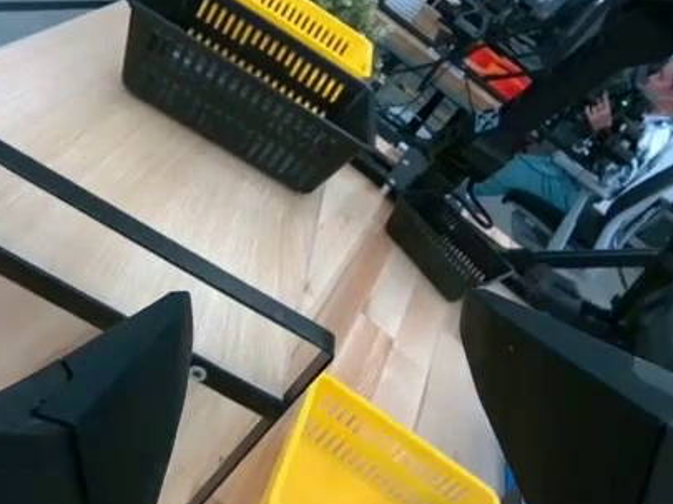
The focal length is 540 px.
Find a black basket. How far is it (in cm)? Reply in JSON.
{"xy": [218, 69], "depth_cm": 29.7}
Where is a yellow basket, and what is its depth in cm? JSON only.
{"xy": [359, 468], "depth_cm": 38.0}
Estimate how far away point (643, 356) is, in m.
0.36
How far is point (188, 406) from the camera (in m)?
0.36
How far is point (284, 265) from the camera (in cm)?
27.0
